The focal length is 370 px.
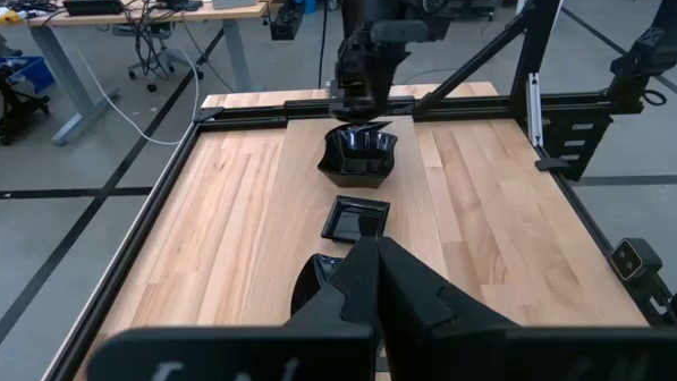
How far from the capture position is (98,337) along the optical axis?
489mm

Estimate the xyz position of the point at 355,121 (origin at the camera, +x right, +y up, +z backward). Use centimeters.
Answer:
(2.5, 10.0, -53.8)

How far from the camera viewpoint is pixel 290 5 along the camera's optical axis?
223.1 cm

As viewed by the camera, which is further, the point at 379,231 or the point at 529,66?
the point at 529,66

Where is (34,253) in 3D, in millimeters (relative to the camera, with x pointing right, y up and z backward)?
(-1451, -301, -1756)

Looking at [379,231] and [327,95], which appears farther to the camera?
[327,95]

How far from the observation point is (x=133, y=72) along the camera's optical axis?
10.338 ft

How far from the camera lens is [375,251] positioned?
0.094 metres

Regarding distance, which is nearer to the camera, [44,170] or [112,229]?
[112,229]

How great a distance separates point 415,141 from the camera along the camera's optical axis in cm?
52.5

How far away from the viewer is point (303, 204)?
44.1 centimetres

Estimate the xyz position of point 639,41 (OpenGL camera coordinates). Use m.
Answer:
(0.611, 0.303, -0.731)

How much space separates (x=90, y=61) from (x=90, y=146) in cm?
154.1

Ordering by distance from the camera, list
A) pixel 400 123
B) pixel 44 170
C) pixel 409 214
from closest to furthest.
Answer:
pixel 409 214
pixel 400 123
pixel 44 170

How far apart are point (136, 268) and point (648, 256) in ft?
2.384

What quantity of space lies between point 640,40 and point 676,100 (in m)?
2.309

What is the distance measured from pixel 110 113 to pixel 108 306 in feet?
8.815

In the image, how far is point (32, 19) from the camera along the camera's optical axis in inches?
74.20

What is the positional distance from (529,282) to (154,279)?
0.547m

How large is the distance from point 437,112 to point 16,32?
3791 mm

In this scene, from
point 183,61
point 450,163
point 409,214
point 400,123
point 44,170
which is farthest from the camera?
point 183,61

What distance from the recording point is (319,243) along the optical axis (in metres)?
0.394

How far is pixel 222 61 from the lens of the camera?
3.213 meters
